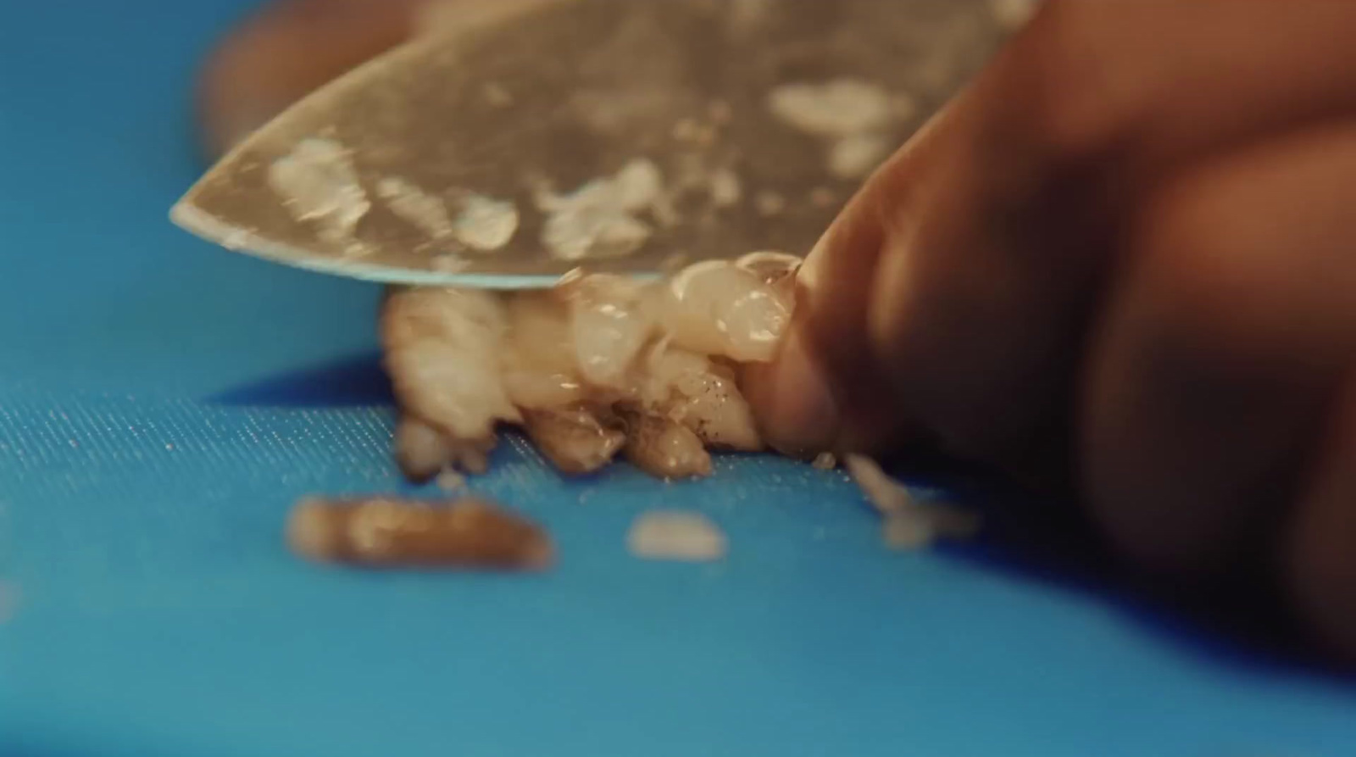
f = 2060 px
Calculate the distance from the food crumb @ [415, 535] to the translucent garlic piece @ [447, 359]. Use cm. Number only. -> 2.1
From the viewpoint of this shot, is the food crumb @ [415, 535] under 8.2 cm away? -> no
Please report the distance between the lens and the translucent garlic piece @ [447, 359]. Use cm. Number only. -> 17.2
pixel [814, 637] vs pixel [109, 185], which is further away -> pixel [109, 185]
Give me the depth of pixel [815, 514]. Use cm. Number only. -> 16.4
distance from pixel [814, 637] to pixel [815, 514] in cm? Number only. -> 1.7
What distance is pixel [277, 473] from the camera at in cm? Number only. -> 16.7
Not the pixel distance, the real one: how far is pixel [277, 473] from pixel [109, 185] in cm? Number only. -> 6.6
